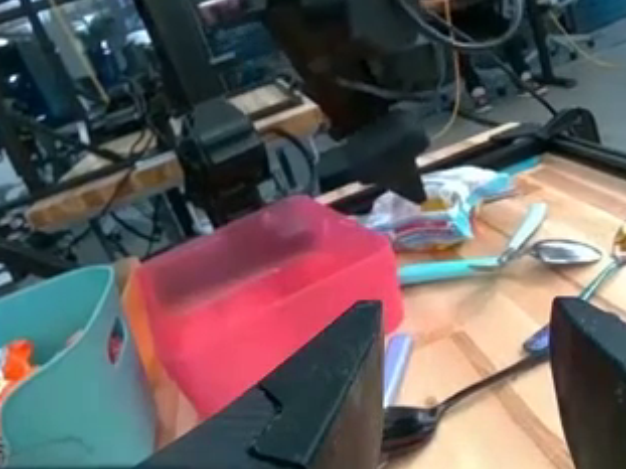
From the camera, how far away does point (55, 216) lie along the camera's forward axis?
1774 millimetres

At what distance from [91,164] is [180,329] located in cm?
156.7

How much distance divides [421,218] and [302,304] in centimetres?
17.6

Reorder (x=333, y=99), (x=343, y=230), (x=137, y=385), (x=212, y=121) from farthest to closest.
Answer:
1. (x=212, y=121)
2. (x=343, y=230)
3. (x=333, y=99)
4. (x=137, y=385)

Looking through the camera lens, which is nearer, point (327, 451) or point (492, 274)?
point (327, 451)

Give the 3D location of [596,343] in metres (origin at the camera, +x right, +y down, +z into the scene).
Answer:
(0.039, 0.015, 0.087)

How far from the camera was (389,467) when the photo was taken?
0.37 m

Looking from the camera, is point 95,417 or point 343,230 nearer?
point 95,417

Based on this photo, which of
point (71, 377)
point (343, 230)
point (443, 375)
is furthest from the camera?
point (343, 230)

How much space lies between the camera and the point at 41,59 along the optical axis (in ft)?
10.93

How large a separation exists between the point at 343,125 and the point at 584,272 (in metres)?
0.22

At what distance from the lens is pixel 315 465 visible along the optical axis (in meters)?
0.06

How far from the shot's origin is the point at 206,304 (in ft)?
2.32

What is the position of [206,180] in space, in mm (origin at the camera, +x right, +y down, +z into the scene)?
(-106, -56, 698)

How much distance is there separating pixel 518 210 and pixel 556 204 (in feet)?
0.12

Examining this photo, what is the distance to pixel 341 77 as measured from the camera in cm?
50.0

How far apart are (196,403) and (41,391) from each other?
14.4cm

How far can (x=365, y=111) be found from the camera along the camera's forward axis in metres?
0.52

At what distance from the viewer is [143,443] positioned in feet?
1.47

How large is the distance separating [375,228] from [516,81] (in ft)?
14.90

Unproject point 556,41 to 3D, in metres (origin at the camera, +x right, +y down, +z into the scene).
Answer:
(1.911, -1.523, 4.913)

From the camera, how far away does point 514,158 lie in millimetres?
763

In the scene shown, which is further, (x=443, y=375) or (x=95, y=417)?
(x=443, y=375)
